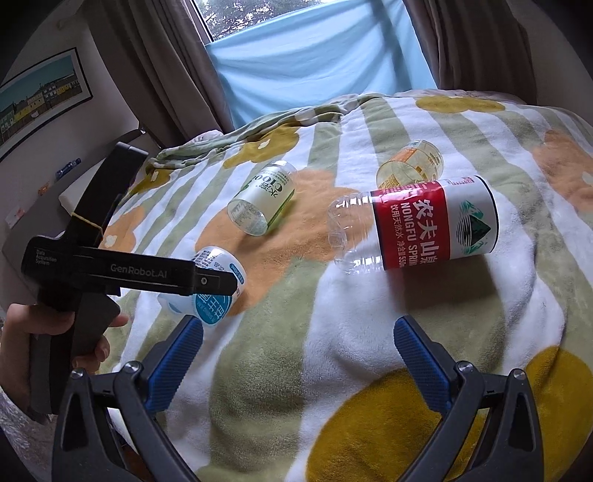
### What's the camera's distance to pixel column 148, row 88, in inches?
About 31 in

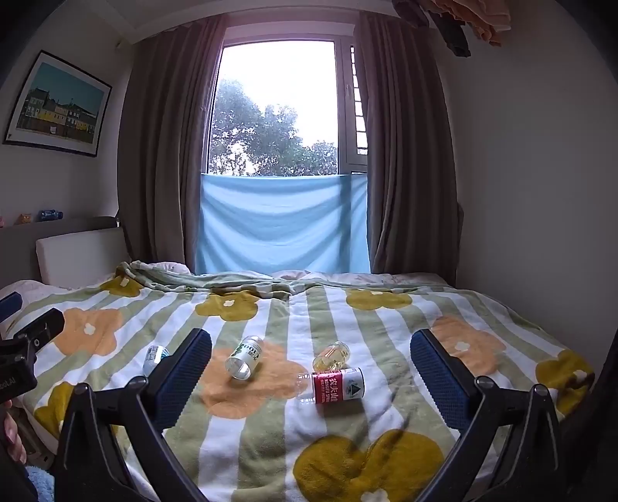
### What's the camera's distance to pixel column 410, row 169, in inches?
About 47 in

